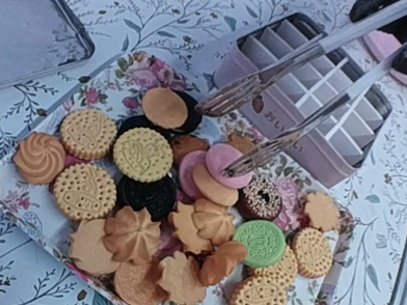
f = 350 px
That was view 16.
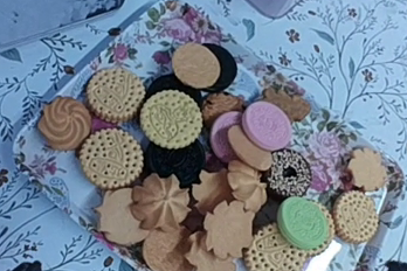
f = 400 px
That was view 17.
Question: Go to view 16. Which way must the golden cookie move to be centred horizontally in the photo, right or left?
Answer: right

